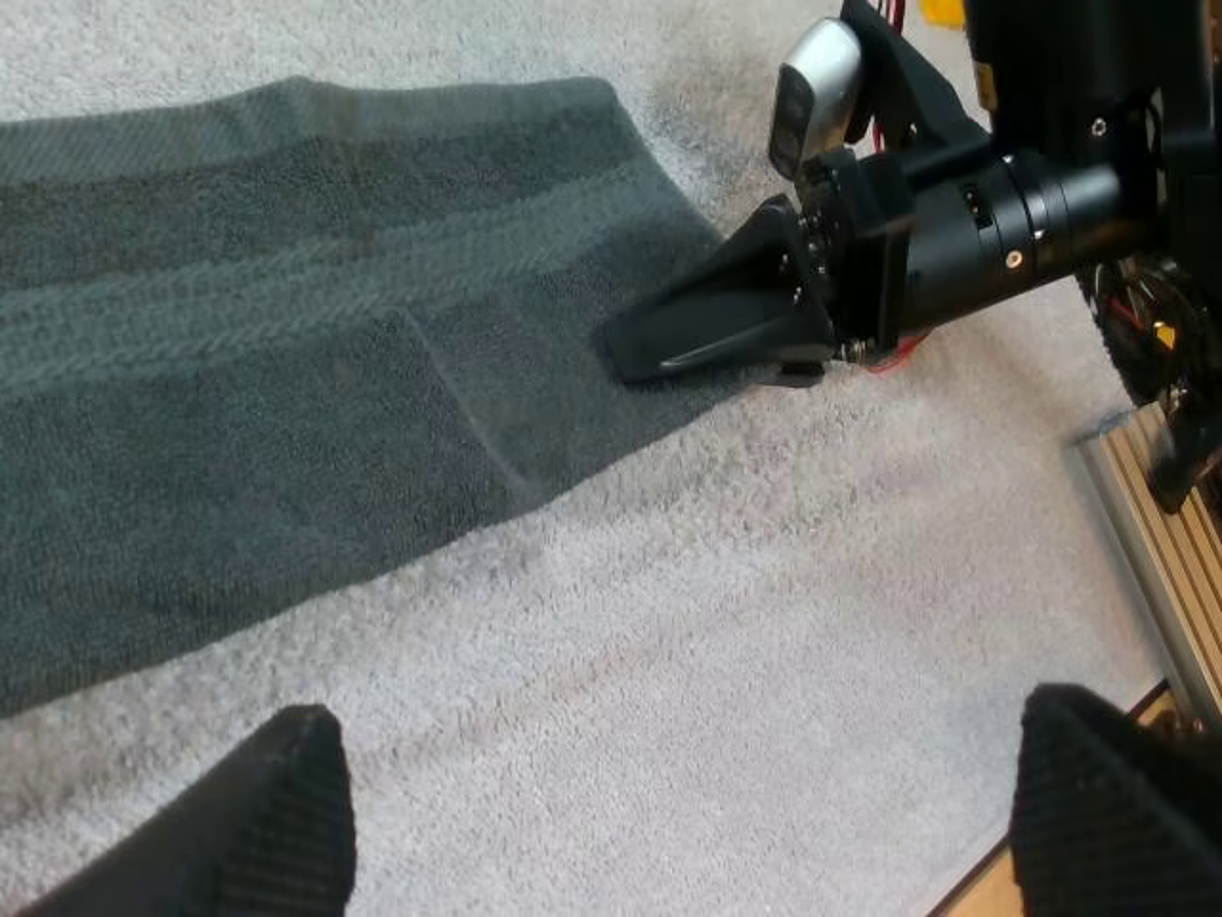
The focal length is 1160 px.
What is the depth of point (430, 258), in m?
0.365
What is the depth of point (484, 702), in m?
0.330
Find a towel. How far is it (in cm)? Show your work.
Position in the image: (289, 440)
Opposite edges: (223, 99), (392, 568)
Apparent span = √((392 - 223)² + (568 - 99)²) = 499 px
Actual span ≈ 14.4 cm
Distance = focal length · actual span / apparent span = 1160 · 14.4 / 499 = 33.5 cm
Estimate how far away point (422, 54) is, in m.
0.389
